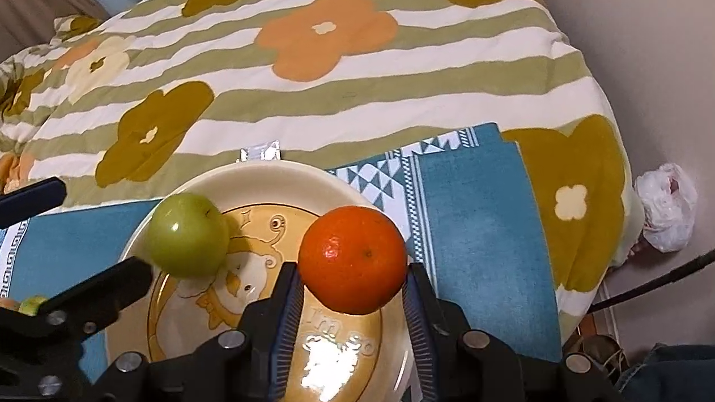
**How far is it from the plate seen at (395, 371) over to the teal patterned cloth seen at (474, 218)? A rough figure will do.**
0.11 metres

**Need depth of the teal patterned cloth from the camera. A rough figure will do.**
0.21 metres

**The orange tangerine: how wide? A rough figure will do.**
0.03 metres

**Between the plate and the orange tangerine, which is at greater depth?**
the plate

